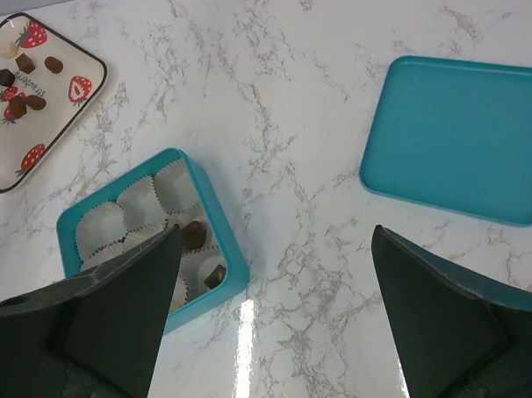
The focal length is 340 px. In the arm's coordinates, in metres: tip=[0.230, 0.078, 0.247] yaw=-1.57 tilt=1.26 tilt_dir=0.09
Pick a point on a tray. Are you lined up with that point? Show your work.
Tray: at (463, 139)
Going straight down, the gripper lands at: (336, 288)
Error right in the image ~ 0.152 m
Error up in the image ~ 0.155 m
Image right, in the arm's axes = (cos(yaw), sin(yaw)) = (cos(-1.57), sin(-1.57)) = (0.001, -1.000)
Image up, in the arm's axes = (-sin(yaw), cos(yaw)) = (1.000, 0.001)
Move = error right * image right + error up * image up = 0.152 * (0.001, -1.000) + 0.155 * (1.000, 0.001) = (0.155, -0.152) m
Target = tip + move = (0.230, 0.078) + (0.155, -0.152) = (0.385, -0.074) m
Length of the move = sqrt(0.155**2 + (-0.152)**2) = 0.217 m
Lined up (within 0.02 m)? 0.217 >= 0.02, so no
